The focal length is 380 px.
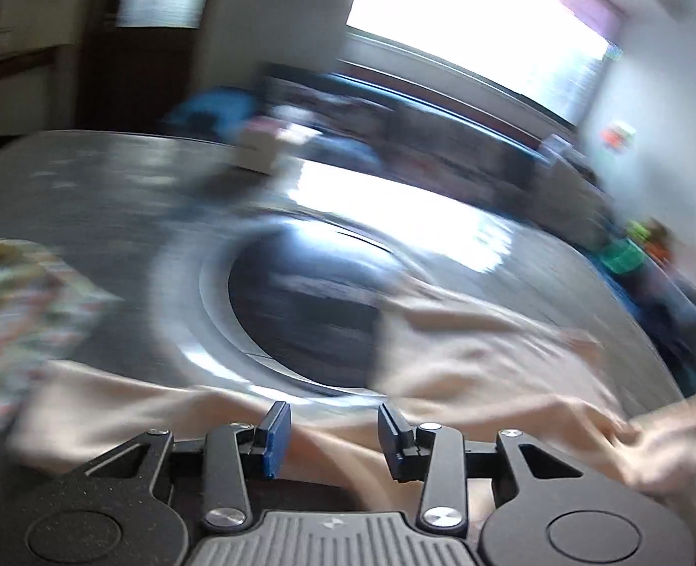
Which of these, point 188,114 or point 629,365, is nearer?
point 629,365

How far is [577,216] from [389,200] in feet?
6.489

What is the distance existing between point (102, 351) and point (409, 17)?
9.418 ft

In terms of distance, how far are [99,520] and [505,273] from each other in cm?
52.4

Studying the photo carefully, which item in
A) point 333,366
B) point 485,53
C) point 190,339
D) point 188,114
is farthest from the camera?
point 485,53

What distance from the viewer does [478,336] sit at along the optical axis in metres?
0.347

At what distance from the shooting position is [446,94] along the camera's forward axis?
93.15 inches

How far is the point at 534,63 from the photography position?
237.4cm

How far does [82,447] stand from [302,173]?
0.483 m

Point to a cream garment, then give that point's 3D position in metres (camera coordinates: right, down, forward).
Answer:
(473,359), at (0.111, 0.066, 0.311)

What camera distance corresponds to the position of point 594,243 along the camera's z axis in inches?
77.77

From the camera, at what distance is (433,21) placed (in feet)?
7.225

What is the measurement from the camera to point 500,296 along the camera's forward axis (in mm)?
433

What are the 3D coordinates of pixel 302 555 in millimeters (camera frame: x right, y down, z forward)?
(-7, 41, 45)

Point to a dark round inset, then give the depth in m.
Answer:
[303,319], 0.303 m

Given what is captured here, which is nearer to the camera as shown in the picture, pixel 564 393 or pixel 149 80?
pixel 564 393

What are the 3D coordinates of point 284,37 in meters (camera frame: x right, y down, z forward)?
(-0.313, -1.292, 1.621)

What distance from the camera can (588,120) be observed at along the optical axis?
246.0 centimetres

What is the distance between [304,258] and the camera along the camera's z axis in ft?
1.223
